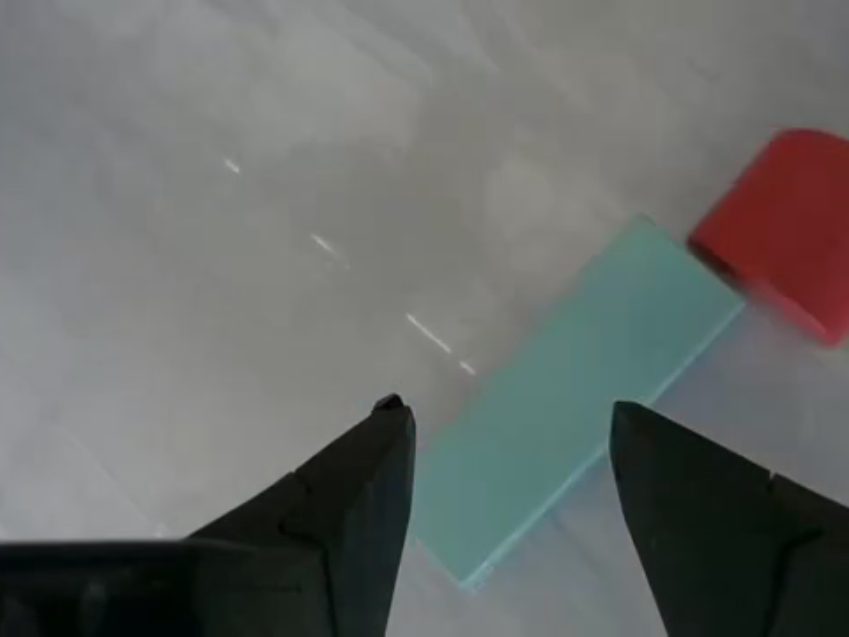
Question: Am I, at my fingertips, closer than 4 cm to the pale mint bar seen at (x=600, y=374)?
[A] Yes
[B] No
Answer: [A] Yes

